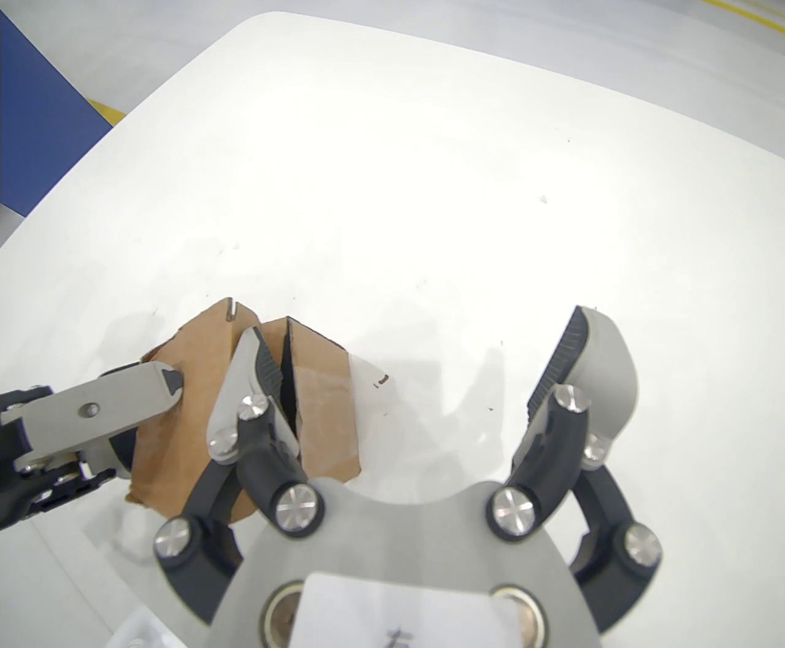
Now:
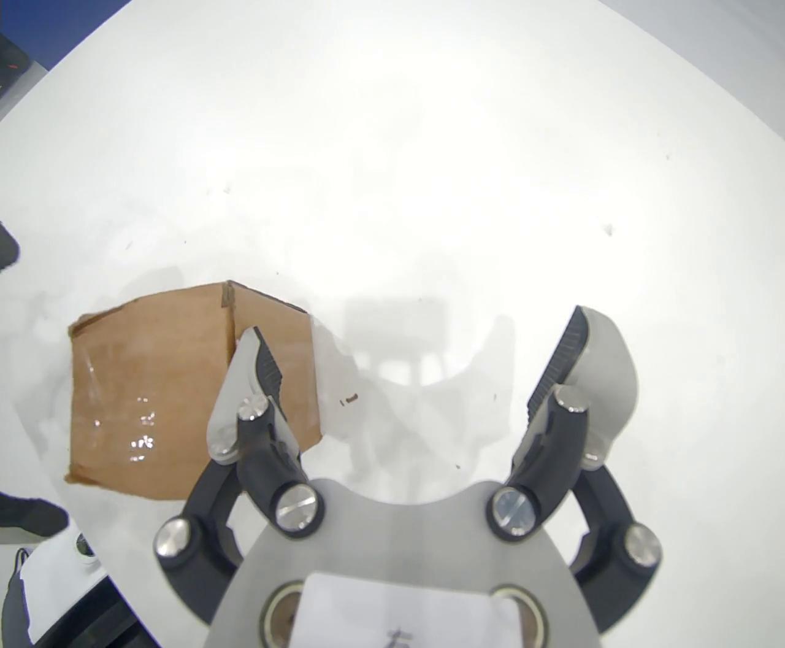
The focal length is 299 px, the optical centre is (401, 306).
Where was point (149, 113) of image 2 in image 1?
[154, 207]
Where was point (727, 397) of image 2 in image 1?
[684, 293]
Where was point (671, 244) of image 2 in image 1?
[592, 197]
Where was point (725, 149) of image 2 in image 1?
[607, 125]
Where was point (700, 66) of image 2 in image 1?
[570, 76]
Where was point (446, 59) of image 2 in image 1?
[384, 119]
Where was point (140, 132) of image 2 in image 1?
[149, 222]
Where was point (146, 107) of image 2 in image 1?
[150, 203]
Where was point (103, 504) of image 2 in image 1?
hidden
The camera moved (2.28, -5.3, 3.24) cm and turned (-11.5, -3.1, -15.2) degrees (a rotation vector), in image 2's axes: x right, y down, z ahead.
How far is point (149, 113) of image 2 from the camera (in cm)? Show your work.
Match in image 1: (154, 207)
Lens distortion: too large to triangulate
Depth ≈ 24.1 cm
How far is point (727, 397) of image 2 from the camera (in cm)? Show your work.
Match in image 1: (684, 293)
Lens distortion: too large to triangulate
Depth ≈ 17.9 cm
